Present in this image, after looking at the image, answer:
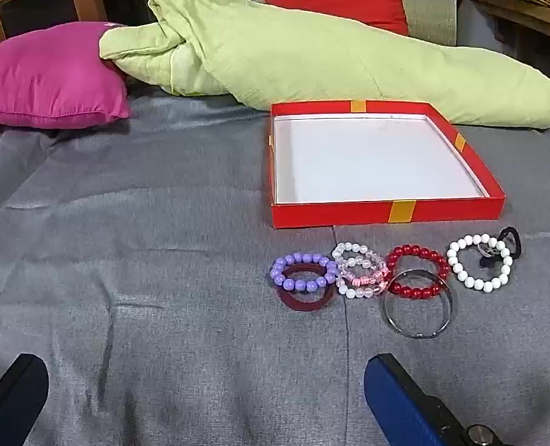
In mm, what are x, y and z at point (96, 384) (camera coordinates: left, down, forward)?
(137, 129, 247)

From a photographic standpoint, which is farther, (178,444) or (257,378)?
(257,378)

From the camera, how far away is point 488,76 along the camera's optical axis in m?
0.540

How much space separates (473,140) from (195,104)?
47.7cm

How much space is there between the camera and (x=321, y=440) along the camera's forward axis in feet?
0.719

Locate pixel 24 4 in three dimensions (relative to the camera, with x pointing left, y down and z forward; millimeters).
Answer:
(686, -674, 760)

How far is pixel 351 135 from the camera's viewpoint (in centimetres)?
52.3

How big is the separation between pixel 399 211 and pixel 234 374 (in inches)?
8.95

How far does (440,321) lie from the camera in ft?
0.915

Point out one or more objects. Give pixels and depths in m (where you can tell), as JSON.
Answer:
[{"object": "black hair tie", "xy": [512, 240]}, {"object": "lime quilt", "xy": [325, 60], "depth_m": 0.545}, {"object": "metal bangle", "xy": [418, 336]}, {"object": "magenta cushion", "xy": [35, 84], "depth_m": 0.521}, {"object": "shallow red box", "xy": [355, 216], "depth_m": 0.370}, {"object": "maroon band", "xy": [304, 304]}]

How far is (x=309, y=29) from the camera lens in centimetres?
54.7

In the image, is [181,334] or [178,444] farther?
[181,334]

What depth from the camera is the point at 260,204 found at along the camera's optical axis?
417mm

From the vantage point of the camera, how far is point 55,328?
28.7 centimetres

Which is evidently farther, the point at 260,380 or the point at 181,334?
the point at 181,334

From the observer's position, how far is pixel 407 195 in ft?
1.320

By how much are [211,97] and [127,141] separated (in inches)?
6.61

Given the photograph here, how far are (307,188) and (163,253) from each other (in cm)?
17.9
